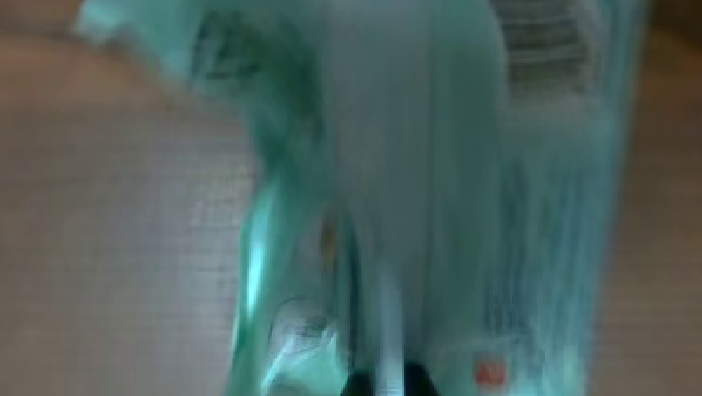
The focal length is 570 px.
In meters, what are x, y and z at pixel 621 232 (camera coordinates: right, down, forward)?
(0.052, 0.007, 0.106)

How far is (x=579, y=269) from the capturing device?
10.9 centimetres

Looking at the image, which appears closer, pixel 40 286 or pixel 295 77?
pixel 295 77

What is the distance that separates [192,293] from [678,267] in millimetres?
98

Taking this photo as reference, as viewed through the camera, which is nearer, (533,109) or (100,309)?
(533,109)

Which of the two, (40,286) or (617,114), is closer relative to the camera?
(617,114)

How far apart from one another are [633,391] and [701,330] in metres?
0.020

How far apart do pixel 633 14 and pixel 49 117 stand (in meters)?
0.103

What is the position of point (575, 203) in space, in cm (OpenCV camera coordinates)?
(4.2, 0.1, 10.4)

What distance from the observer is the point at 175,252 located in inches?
4.49

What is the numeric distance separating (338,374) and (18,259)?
0.070 m

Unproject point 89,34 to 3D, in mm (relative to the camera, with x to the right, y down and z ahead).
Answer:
(-44, -28, 98)

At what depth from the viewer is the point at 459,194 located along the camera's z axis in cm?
9.9

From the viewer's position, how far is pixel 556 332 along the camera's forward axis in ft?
0.364

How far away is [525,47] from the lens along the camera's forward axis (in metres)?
0.094

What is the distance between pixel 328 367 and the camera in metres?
0.104

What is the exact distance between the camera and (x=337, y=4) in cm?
9.1

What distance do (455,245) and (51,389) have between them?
0.099m

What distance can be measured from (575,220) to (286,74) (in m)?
0.060

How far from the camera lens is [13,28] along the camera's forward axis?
0.099 m

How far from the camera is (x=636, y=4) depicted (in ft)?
0.297
